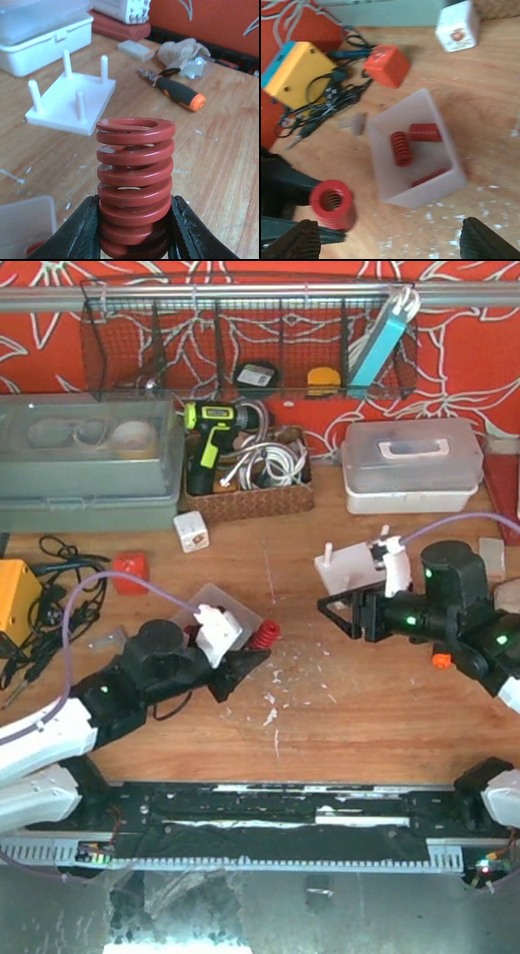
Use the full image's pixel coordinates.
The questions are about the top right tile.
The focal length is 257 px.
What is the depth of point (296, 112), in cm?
60.4
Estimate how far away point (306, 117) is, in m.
0.621
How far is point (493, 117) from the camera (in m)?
0.373
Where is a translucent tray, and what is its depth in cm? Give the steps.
Position in the image: (417, 149)
Edges: (385, 110), (428, 202)
Size in the image = sqrt((428 - 385)^2 + (202 - 110)^2) = 102 px
Physical size: about 15.4 cm
Distance = focal length * physical size / size in the image = 257 * 15.4 / 102 = 38.8 cm
